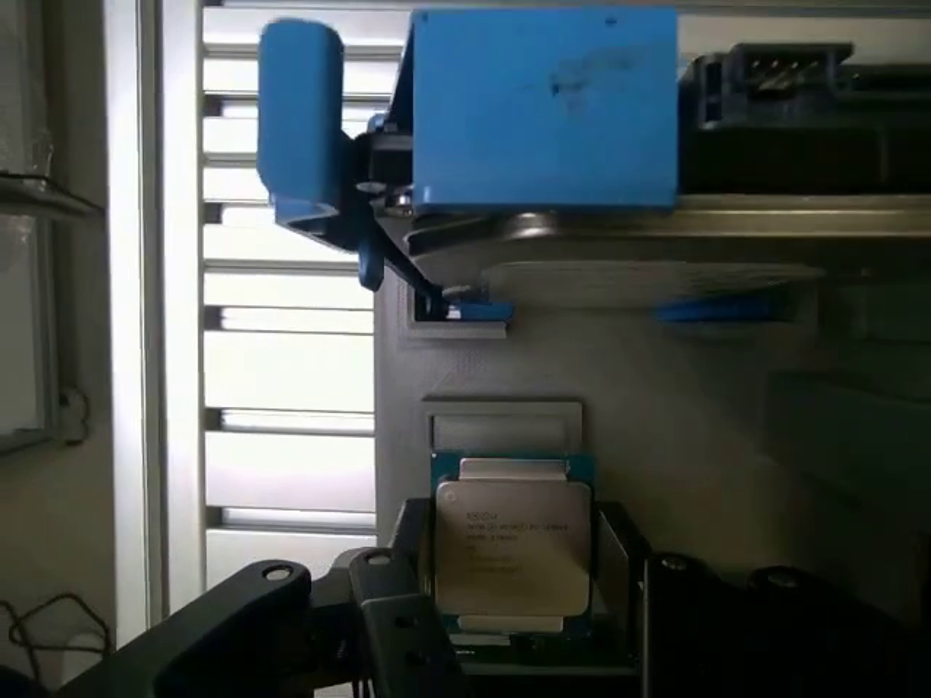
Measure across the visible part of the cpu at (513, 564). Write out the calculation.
Actual span ~ 4.3 cm
Edges: (513, 458), (513, 631)
Span in the image = 631 - 458 = 173 px
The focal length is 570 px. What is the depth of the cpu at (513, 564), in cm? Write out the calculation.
Depth = focal length * actual span / span in the image = 570 * 4.3 / 173 = 14.2 cm
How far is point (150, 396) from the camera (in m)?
0.226
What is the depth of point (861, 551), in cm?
20.9
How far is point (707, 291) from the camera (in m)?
0.151
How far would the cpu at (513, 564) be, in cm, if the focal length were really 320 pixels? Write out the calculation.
Depth = focal length * actual span / span in the image = 320 * 4.3 / 173 = 8.0 cm
